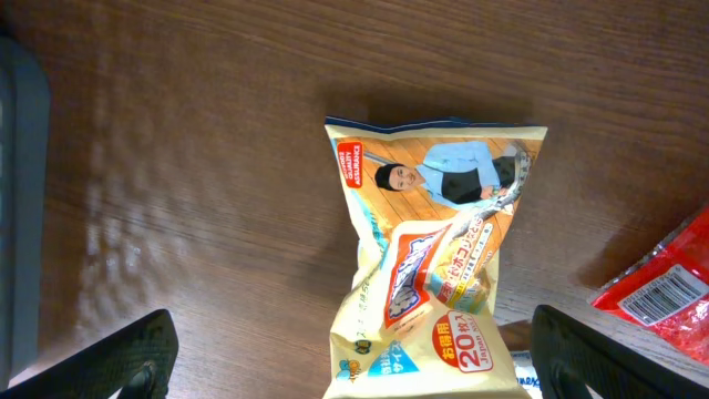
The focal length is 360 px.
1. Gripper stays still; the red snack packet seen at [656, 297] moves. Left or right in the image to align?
left
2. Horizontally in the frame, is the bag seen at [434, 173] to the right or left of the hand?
right
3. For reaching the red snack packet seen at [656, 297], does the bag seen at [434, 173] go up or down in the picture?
down
